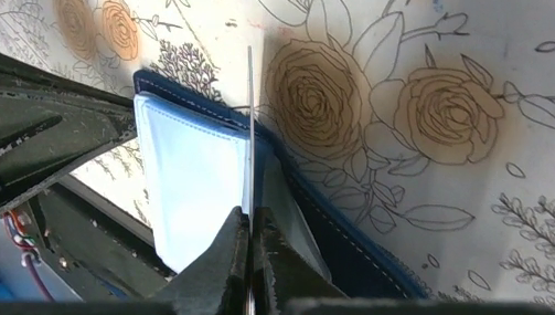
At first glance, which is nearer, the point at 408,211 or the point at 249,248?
the point at 249,248

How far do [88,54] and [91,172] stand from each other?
0.092 meters

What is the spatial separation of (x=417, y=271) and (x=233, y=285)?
3.19 inches

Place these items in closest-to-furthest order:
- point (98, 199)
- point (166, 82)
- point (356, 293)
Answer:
1. point (356, 293)
2. point (166, 82)
3. point (98, 199)

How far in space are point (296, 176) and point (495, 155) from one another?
68mm

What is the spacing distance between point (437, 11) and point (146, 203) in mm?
193

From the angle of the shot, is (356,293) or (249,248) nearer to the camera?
(249,248)

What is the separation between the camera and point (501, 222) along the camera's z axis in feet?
0.404

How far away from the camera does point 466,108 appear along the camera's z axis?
4.60 inches

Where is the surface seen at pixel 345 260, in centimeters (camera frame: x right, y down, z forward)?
(2.3, 3.5, 16.4)

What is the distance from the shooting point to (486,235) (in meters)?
0.127

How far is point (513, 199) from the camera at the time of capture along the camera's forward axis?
0.388ft

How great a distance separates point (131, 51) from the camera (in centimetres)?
20.6

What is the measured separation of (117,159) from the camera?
262mm

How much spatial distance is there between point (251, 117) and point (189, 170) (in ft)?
0.149

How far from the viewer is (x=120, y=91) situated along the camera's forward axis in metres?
0.227

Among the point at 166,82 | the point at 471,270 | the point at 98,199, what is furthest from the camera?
the point at 98,199

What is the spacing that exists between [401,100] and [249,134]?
6.0cm

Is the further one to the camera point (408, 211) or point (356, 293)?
point (356, 293)

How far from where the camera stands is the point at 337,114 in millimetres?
144

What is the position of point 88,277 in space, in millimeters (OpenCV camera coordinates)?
(-155, 99, 383)

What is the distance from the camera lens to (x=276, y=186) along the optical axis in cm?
16.6

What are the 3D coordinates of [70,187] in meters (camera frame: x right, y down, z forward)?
(-0.154, 0.022, 0.346)
